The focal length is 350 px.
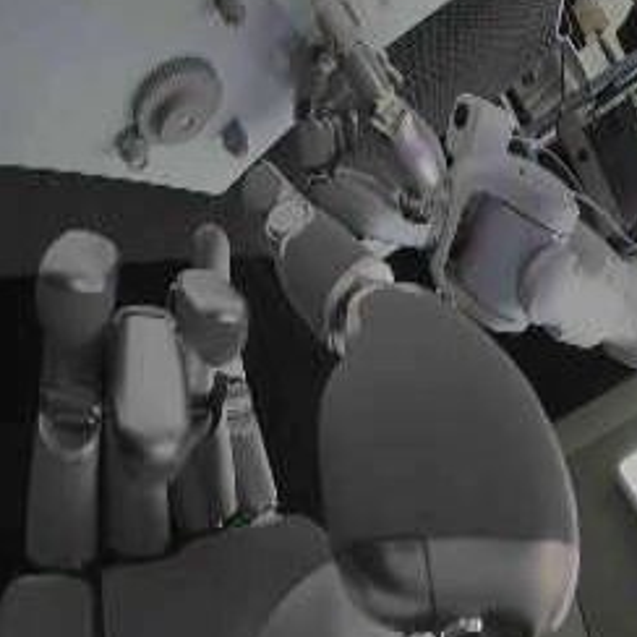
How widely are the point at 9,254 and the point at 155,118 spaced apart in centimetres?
16.8

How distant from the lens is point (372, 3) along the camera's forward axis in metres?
0.224

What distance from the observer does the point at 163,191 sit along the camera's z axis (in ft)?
1.001

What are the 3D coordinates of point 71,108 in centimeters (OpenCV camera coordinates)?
(-14.0, -9.9, 15.7)

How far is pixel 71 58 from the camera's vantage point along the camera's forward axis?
0.132 meters

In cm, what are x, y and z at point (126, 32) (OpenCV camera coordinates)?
(-9.7, -12.0, 14.2)

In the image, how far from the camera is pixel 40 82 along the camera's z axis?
12.9cm

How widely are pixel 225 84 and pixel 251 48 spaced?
3.1cm

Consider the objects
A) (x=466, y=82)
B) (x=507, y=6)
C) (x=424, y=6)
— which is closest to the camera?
(x=424, y=6)

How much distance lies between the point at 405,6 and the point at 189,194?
0.252 metres

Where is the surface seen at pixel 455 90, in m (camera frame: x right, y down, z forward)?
(0.207, -0.267, 0.463)

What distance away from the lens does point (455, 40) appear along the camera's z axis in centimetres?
33.9

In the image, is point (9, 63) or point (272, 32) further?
point (272, 32)

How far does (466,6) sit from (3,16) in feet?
1.226

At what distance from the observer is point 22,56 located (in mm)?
110

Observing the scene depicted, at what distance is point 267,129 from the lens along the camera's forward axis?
0.315m

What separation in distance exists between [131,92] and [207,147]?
10.5 centimetres

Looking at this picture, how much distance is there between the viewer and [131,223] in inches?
12.41

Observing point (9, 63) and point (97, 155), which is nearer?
point (9, 63)

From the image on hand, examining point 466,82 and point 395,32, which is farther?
point 466,82

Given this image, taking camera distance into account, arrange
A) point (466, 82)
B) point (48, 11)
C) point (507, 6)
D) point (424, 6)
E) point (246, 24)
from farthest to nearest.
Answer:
point (466, 82) → point (507, 6) → point (424, 6) → point (246, 24) → point (48, 11)

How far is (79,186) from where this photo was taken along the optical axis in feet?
0.728
